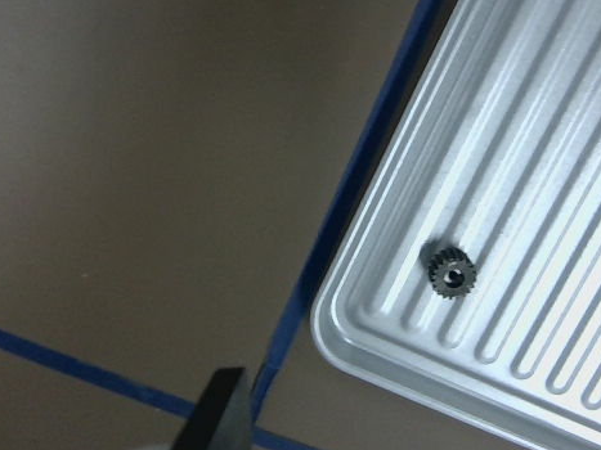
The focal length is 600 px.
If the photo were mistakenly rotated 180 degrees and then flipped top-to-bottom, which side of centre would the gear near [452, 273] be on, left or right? Left.
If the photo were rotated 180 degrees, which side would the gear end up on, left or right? Left.
